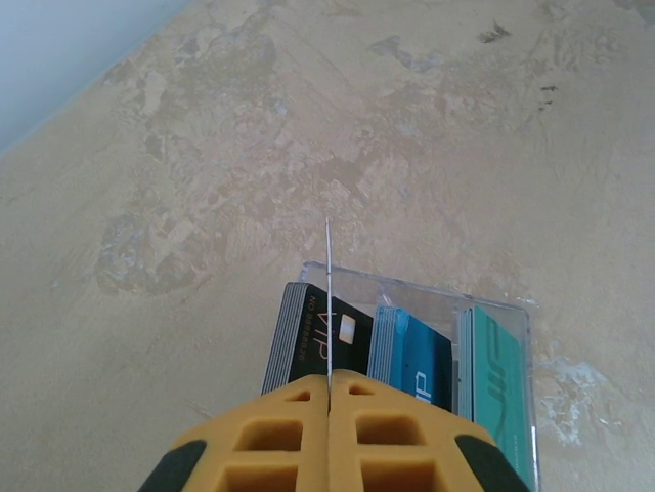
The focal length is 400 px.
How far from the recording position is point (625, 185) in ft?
0.856

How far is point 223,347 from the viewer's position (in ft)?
0.714

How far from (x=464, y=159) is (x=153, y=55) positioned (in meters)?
0.275

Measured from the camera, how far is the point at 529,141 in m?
0.282

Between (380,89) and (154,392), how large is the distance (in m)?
0.261

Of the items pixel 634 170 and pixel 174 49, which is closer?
pixel 634 170

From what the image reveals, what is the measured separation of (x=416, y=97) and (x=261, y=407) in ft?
0.936

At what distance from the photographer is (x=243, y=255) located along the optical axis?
245mm

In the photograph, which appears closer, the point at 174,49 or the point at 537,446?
the point at 537,446

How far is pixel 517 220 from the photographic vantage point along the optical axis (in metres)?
0.250

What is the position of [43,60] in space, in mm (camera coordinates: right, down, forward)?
(-245, -160, 346)

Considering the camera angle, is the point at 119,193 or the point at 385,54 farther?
the point at 385,54

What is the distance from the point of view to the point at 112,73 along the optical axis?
1.098 ft

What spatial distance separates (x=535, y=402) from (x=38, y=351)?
10.54 inches

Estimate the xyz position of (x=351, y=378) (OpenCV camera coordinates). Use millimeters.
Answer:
(6, 29, 85)

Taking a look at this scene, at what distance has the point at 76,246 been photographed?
25.3cm

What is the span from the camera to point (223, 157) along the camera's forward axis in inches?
11.18
